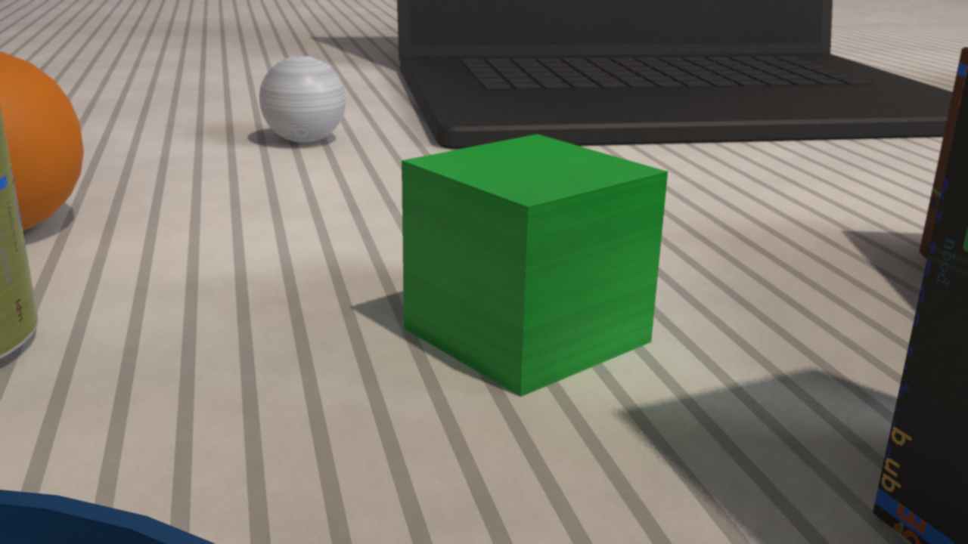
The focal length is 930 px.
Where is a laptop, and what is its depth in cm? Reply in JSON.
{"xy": [649, 74], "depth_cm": 63.7}
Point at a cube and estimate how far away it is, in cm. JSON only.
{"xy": [531, 257], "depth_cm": 23.6}
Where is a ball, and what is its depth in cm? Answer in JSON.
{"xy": [302, 99], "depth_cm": 46.9}
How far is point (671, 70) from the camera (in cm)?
65.5
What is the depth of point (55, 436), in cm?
22.7
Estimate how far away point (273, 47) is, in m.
0.797
